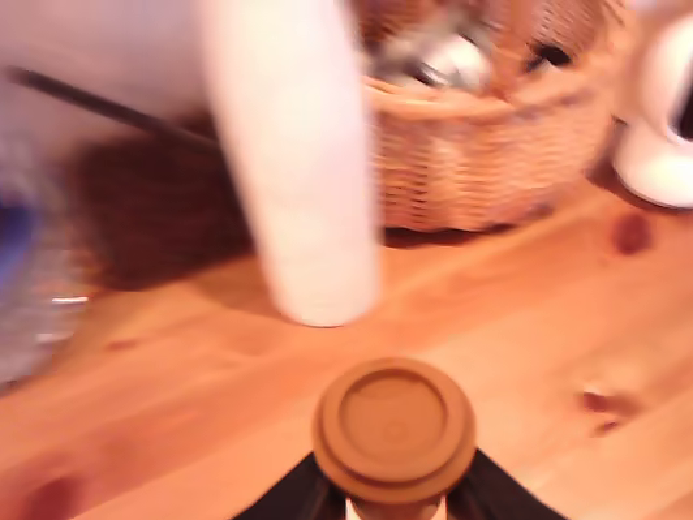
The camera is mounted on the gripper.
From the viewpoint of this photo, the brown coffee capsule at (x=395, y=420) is 0.10 m away.
